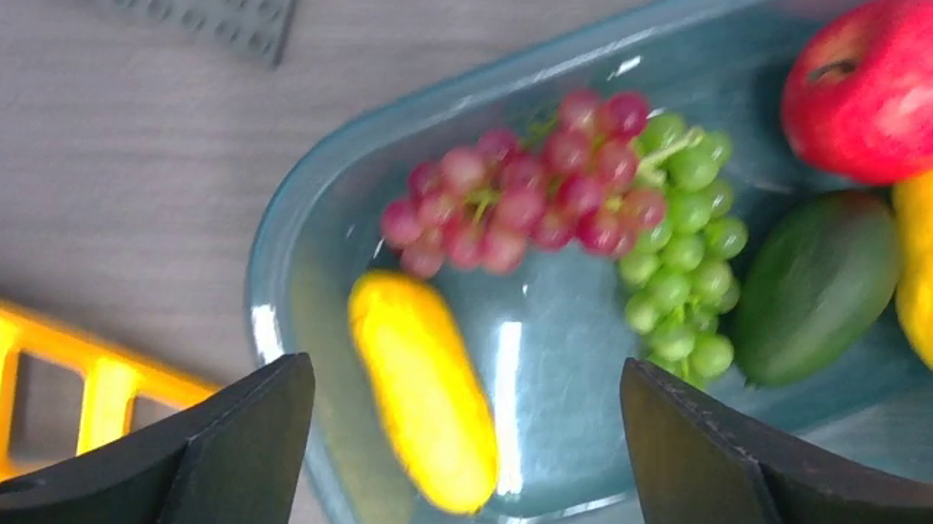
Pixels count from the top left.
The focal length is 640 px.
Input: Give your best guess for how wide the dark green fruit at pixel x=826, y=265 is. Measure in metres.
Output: I'd estimate 0.058 m.
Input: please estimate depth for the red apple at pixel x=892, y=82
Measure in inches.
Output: Close to 9.6 in.
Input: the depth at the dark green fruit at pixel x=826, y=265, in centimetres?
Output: 26.9 cm, roughly.
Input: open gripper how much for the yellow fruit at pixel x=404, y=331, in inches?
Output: Approximately 1.8 in.
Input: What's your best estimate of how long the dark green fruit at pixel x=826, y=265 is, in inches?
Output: It's about 3.6 in long.
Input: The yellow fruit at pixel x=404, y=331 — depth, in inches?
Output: The camera is 10.8 in from the yellow fruit at pixel x=404, y=331.
